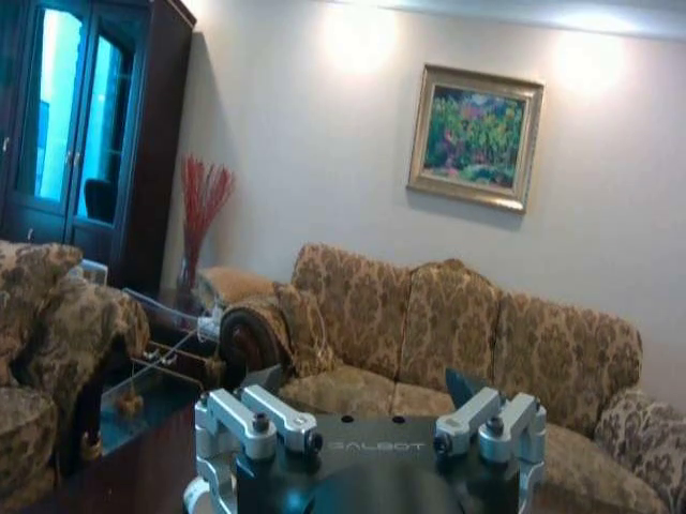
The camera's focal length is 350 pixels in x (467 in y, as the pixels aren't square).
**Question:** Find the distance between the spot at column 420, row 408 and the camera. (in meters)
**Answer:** 1.61

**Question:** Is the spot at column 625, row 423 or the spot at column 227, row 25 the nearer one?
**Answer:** spot at column 625, row 423

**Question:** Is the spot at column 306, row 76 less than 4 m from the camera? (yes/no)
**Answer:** Yes.

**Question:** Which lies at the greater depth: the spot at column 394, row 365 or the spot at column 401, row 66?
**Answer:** spot at column 401, row 66

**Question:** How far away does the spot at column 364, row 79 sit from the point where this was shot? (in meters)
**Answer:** 2.50

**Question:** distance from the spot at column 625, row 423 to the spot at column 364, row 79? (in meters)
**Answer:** 2.16

